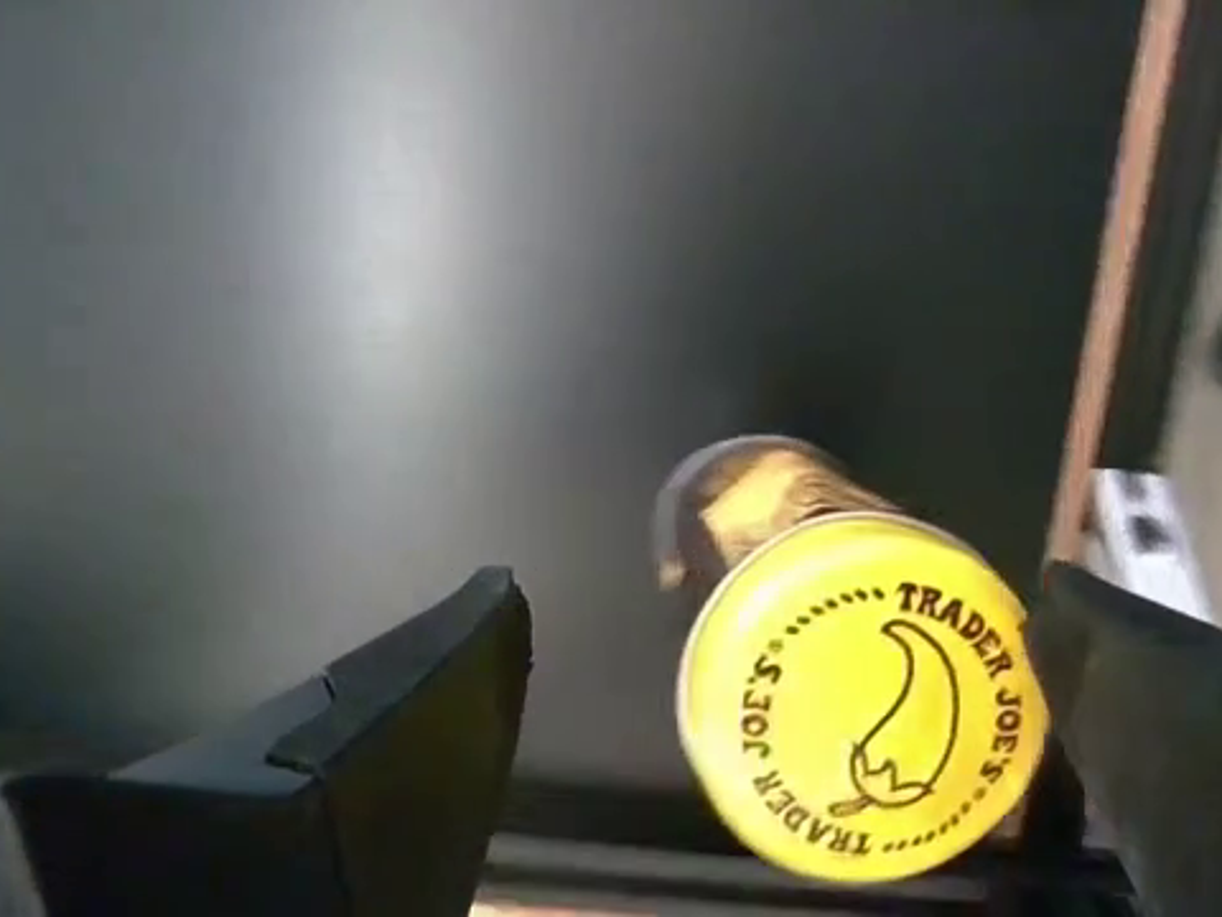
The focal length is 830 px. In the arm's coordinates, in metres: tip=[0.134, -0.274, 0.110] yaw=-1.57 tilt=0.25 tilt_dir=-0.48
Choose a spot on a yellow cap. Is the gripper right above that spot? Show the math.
Yellow cap: pixel (902, 727)
Where the gripper would land: (781, 611)
Offset right in the picture ≈ 0.015 m
Offset up in the picture ≈ -0.013 m
Picture right, in the arm's axes = (cos(yaw), sin(yaw)) = (cos(-1.57), sin(-1.57)) = (0.001, -1.000)
Picture up, in the arm's axes = (-sin(yaw), cos(yaw)) = (1.000, 0.001)
Move = offset right × picture right + offset up × picture up = 0.015 × (0.001, -1.000) + (-0.013) × (1.000, 0.001) = (-0.013, -0.015) m
New position = tip + move = (0.134, -0.274) + (-0.013, -0.015) = (0.121, -0.289) m
Length of the move = √((-0.013)² + (-0.015)²) = 0.01985 m
Lined up (within 0.02 m)? 0.01985 < 0.02, so yes
